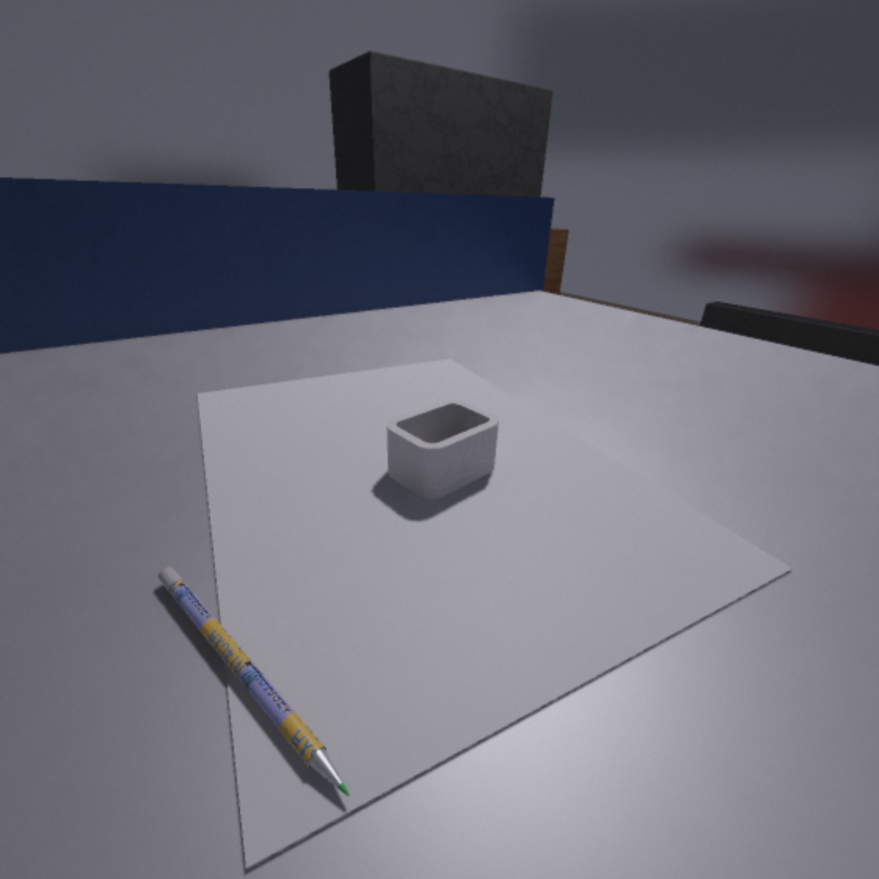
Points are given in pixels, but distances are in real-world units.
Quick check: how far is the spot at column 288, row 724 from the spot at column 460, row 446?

18.1cm.

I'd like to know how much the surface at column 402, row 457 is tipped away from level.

90°.

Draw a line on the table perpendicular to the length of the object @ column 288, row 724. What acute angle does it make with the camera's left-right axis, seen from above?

50°.

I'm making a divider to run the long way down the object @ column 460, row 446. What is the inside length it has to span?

6.0cm.

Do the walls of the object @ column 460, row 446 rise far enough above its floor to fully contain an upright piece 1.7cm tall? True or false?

True.

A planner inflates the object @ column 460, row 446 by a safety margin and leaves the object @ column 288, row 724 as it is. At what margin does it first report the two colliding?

14.0cm.

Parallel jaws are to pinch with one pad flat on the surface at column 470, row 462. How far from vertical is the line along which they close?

90°.

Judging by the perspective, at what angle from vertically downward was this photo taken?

62°.

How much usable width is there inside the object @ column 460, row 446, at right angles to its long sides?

4.1cm.

